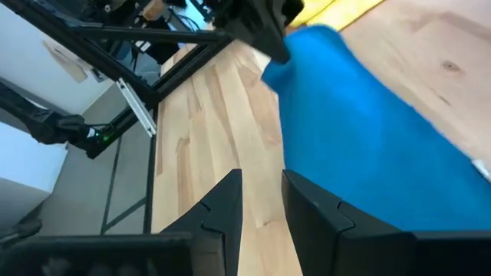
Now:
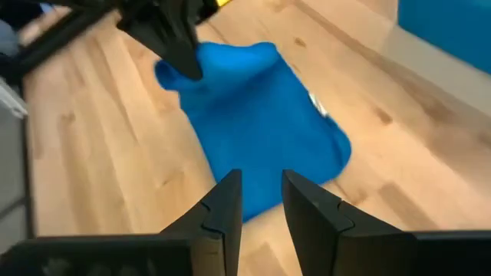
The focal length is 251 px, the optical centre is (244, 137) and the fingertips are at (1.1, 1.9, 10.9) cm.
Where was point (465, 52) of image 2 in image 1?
out of view
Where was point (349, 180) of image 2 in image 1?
out of view
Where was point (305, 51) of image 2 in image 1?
[460, 77]
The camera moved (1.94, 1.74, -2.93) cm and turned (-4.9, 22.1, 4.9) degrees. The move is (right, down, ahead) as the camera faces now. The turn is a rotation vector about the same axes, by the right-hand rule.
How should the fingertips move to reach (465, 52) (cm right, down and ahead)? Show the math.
Match in image 1: out of view, so can't triangulate
Estimated depth: about 24.2 cm
Right of the camera: about 21.6 cm
Down from the camera: about -8.3 cm
Offset = (right, down, depth) - fingertips = (21.6, -8.3, 24.2) - (1.1, 1.9, 10.9) = (20.5, -10.2, 13.3) cm
If I closed now, would that point be between the fingertips? no
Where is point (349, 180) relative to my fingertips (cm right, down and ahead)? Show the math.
Match in image 1: out of view, so can't triangulate
Estimated depth: about 24.1 cm
Right of the camera = (x - centre x) * depth / focal length = (349 - 244) * 24.1 / 251 = 10.1 cm
Down from the camera = (y - centre y) * depth / focal length = (180 - 137) * 24.1 / 251 = 4.1 cm
Offset = (right, down, depth) - fingertips = (10.1, 4.1, 24.1) - (1.1, 1.9, 10.9) = (9.0, 2.2, 13.2) cm
If I closed now, would that point be between the fingertips? no
